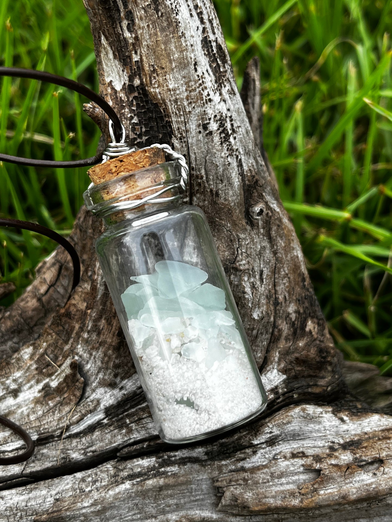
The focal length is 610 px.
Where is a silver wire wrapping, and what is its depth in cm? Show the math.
Position in the image: (166, 149)
Endpoints: (109, 143), (184, 190)
Size in pixels = √((184 − 109)² + (190 − 143)²) = 89 px
True size ≈ 1.6 cm
Depth = focal length × true size ÷ size in pixels = 610 × 1.6 ÷ 89 = 11.0 cm
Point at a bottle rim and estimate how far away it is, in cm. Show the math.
Position in the image: (135, 190)
Endpoints: (85, 203), (181, 177)
Size in pixels = √((181 − 85)² + (203 − 177)²) = 99 px
True size ≈ 1.8 cm
Depth = focal length × true size ÷ size in pixels = 610 × 1.8 ÷ 99 = 11.1 cm
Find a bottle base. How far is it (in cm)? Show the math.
Position in the image: (214, 431)
Endpoints: (164, 441), (264, 408)
Size in pixels = √((264 − 164)² + (441 − 408)²) = 105 px
True size ≈ 1.9 cm
Depth = focal length × true size ÷ size in pixels = 610 × 1.9 ÷ 105 = 11.0 cm
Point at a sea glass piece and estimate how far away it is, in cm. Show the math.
Position in the image: (171, 308)
Endpoints: (142, 307), (204, 309)
Size in pixels = √((204 − 142)² + (309 − 307)²) = 62 px
True size ≈ 1.1 cm
Depth = focal length × true size ÷ size in pixels = 610 × 1.1 ÷ 62 = 10.8 cm
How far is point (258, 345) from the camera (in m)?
0.129
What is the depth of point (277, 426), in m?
0.121
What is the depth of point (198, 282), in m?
0.111
